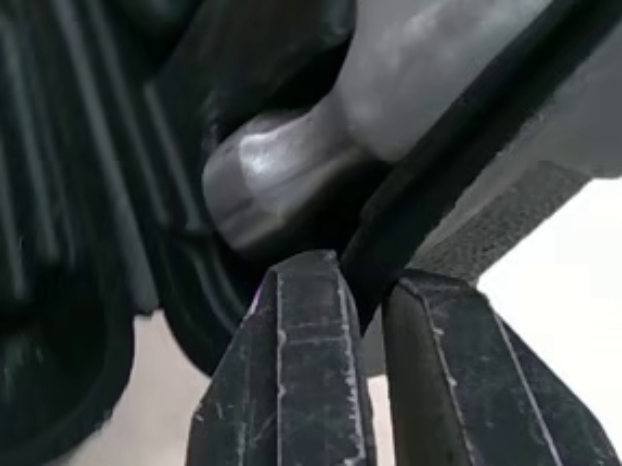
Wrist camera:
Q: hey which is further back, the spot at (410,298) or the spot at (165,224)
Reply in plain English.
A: Out of the spot at (410,298) and the spot at (165,224), the one further from the camera is the spot at (165,224).
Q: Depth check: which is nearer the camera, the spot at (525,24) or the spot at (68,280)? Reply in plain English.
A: Comparing the spot at (525,24) with the spot at (68,280), the nearer to the camera is the spot at (525,24).
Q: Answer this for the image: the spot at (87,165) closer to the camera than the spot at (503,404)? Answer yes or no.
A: no
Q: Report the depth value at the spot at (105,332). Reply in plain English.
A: Measured from the camera, the spot at (105,332) is 5.3 in away.
